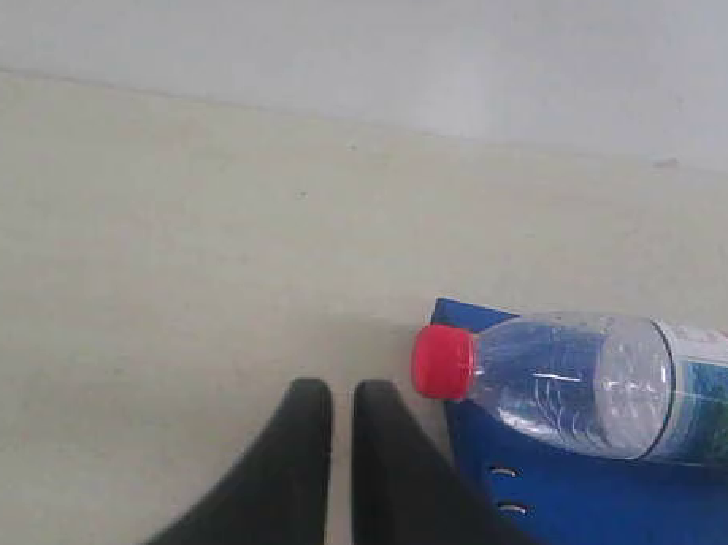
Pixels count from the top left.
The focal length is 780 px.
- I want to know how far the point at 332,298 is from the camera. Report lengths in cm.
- That's 46.9 cm.
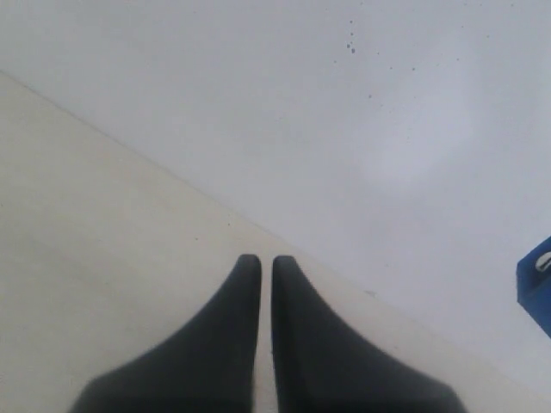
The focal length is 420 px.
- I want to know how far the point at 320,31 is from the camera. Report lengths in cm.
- That's 58.0 cm.
